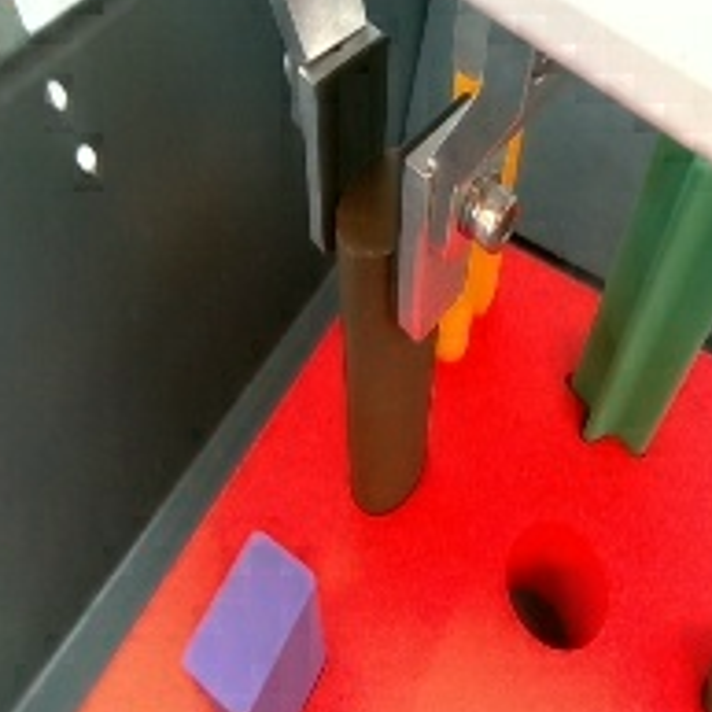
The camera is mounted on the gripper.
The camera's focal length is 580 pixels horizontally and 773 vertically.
Comparing point (x=592, y=396) with point (x=263, y=595), the nearer to the camera is point (x=263, y=595).
Comparing point (x=429, y=12) with point (x=20, y=595), the nearer to the camera is point (x=20, y=595).
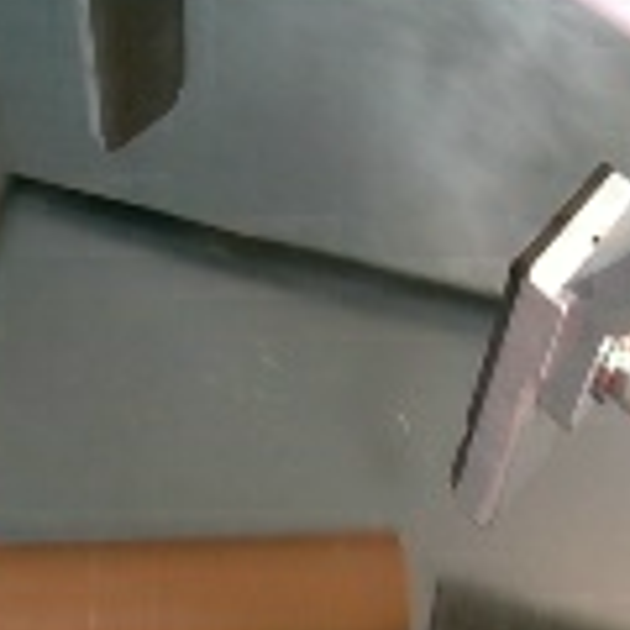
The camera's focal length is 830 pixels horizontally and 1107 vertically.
Comparing point (x=280, y=595) with point (x=343, y=527), the nearer to the camera is point (x=280, y=595).
Comparing point (x=259, y=627) with point (x=202, y=34), the nearer to the camera is point (x=259, y=627).
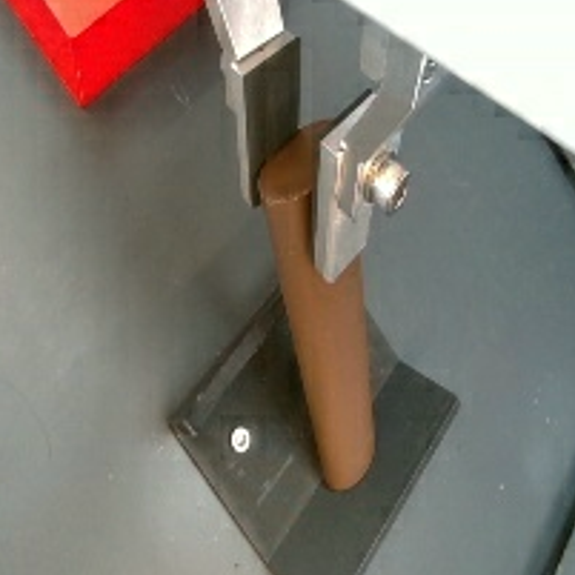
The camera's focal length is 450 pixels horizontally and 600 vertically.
Comparing point (x=410, y=404) with point (x=533, y=318), the nearer to the camera is point (x=410, y=404).
